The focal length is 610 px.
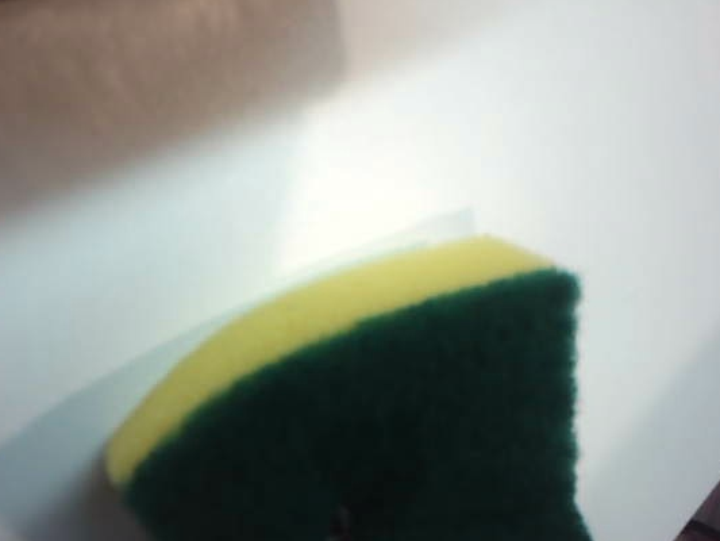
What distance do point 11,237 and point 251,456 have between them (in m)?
0.042

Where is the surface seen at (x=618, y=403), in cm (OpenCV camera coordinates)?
(6.4, 3.3, 15.2)

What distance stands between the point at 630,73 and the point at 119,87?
0.113 meters

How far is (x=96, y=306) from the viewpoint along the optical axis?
8.6cm

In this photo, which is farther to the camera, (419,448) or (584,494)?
(584,494)

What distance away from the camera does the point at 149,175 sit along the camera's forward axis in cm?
8.8

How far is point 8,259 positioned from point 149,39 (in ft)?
0.116

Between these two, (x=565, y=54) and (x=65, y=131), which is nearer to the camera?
(x=65, y=131)

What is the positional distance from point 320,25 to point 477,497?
0.250 feet

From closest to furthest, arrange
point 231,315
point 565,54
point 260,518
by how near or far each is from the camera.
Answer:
point 260,518 → point 231,315 → point 565,54

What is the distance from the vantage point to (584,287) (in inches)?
5.56

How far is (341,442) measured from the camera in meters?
0.078

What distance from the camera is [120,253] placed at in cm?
8.7

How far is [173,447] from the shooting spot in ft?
0.236

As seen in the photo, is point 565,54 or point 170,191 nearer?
point 170,191

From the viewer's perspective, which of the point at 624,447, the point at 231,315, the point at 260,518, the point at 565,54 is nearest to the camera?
the point at 260,518

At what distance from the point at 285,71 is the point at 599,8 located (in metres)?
0.078

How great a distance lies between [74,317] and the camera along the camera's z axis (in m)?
0.084

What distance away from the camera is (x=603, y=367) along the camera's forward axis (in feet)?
0.482

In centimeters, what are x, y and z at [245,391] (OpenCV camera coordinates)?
(-1.4, 1.5, 7.4)

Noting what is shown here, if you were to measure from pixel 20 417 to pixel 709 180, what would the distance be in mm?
167

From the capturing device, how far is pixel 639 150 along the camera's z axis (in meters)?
0.147

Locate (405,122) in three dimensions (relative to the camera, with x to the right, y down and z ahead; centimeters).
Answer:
(0.8, -2.7, 11.1)
